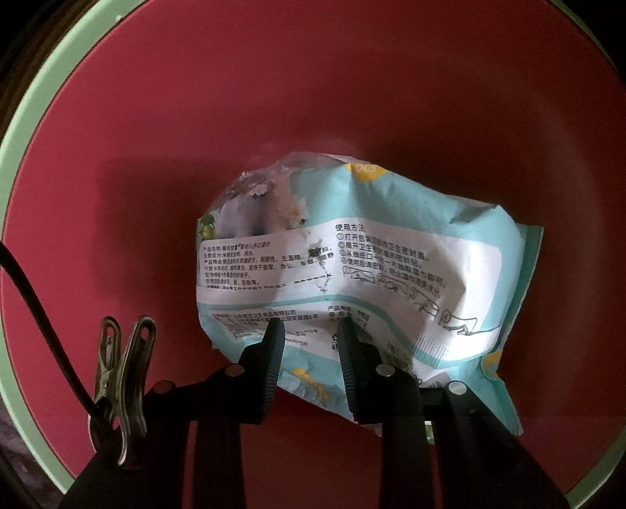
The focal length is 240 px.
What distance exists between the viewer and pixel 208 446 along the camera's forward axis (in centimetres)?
4.4

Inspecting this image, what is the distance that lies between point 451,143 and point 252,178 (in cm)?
8.7

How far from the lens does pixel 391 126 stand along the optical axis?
0.09 metres

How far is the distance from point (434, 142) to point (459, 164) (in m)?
0.01

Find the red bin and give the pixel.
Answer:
(391, 98)

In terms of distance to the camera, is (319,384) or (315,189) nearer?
(315,189)

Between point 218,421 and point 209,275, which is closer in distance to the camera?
point 218,421

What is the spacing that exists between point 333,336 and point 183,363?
0.10 m

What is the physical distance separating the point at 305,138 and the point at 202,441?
0.12m

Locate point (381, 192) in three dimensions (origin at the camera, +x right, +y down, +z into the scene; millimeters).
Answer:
(22, -23, 75)

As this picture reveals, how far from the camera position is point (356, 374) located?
77 mm

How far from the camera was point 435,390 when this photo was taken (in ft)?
0.22

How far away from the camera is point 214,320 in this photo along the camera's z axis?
0.12 metres

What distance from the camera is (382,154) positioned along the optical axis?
9.6 centimetres

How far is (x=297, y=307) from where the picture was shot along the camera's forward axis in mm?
104

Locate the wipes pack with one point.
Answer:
(391, 266)

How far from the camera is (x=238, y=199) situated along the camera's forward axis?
96 mm

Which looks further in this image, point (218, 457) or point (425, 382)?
point (425, 382)

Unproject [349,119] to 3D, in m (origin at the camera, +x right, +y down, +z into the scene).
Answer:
(0.015, -0.061, 0.088)
